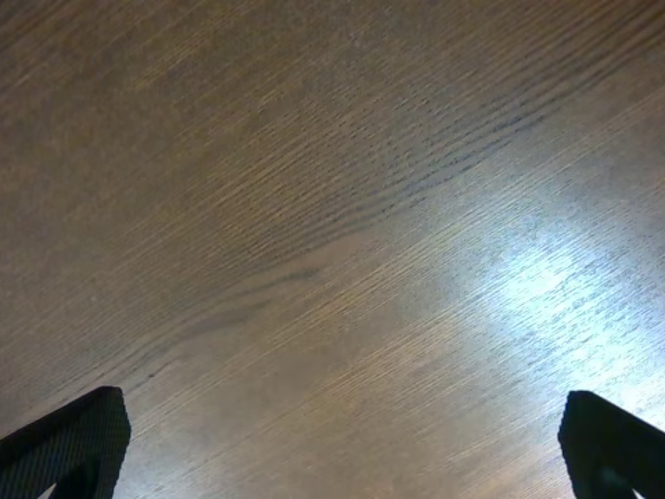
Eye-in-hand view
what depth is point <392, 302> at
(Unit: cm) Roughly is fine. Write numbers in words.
Twenty-eight centimetres

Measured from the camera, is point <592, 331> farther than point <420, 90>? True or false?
True

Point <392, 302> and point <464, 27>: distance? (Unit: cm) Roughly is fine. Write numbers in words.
Sixteen centimetres

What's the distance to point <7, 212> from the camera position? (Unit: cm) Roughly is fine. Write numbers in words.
Twenty-four centimetres

